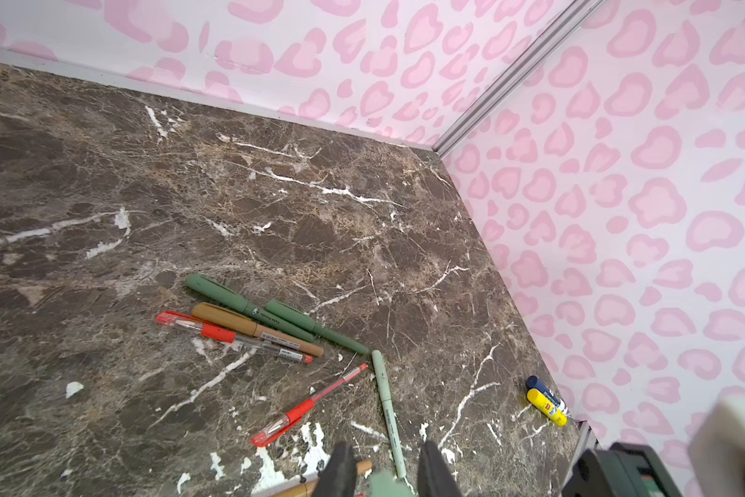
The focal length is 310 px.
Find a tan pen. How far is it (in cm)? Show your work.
Position in the image: (214, 313)
Opposite edges: (194, 306), (323, 353)
Apparent size = sqrt((323 - 194)**2 + (353 - 306)**2) = 137 px
Actual size ~ 13.6 cm
Depth = focal length * actual size / apparent size = 310 * 13.6 / 137 = 30.8 cm
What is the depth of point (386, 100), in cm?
60.8
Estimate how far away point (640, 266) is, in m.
0.628
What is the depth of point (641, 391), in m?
0.666
